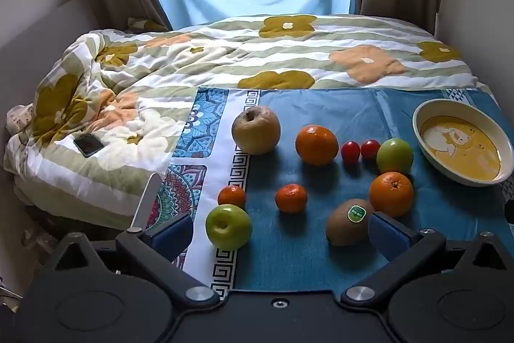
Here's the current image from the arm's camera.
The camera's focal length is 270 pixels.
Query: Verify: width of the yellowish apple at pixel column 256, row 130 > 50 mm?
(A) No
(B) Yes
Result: (B)
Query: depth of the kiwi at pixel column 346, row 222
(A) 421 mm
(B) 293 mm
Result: (B)
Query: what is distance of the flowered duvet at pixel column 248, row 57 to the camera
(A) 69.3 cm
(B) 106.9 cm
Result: (B)
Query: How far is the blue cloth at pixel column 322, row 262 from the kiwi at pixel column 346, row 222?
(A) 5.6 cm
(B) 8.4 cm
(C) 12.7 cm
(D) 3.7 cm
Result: (A)
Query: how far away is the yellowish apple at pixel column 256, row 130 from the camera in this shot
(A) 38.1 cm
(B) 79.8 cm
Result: (A)
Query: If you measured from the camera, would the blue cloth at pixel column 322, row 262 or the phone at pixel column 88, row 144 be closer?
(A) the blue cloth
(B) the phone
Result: (A)
